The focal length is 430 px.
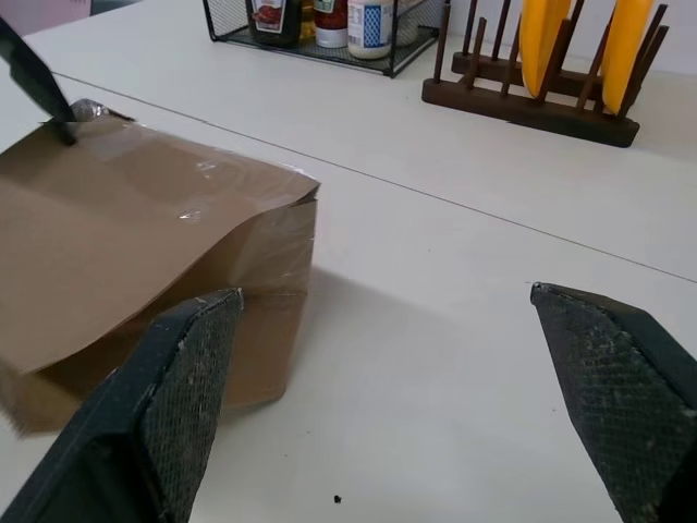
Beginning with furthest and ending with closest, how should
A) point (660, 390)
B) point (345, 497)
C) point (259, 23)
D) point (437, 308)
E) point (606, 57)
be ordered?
1. point (259, 23)
2. point (606, 57)
3. point (437, 308)
4. point (345, 497)
5. point (660, 390)

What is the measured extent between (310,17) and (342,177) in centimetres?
33.6

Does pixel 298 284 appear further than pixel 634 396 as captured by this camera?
Yes

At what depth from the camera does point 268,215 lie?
0.579 feet

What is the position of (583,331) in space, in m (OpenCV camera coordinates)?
(0.046, 0.014, 0.082)

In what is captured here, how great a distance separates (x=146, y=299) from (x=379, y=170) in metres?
0.272

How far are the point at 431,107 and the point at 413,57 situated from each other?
0.126 m

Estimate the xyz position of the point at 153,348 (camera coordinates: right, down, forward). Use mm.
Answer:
(-31, 14, 69)

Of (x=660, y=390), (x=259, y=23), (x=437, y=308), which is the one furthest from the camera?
(x=259, y=23)

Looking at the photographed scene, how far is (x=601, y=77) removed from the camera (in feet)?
1.346

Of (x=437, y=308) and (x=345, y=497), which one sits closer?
(x=345, y=497)

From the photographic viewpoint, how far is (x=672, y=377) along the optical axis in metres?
0.061

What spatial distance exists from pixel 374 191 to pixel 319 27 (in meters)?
0.320

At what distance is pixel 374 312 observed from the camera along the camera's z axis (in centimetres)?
26.0

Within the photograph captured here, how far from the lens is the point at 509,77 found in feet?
1.485

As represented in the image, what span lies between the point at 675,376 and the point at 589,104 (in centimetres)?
46.0

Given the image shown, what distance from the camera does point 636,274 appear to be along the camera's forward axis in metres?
0.283

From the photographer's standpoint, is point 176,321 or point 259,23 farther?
point 259,23

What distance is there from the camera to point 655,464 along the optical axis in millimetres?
62

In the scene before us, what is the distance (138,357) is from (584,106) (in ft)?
1.545

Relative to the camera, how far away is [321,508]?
0.604ft

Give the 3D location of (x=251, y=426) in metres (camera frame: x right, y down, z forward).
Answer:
(-0.045, 0.081, 0.210)

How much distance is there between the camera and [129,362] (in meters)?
0.066
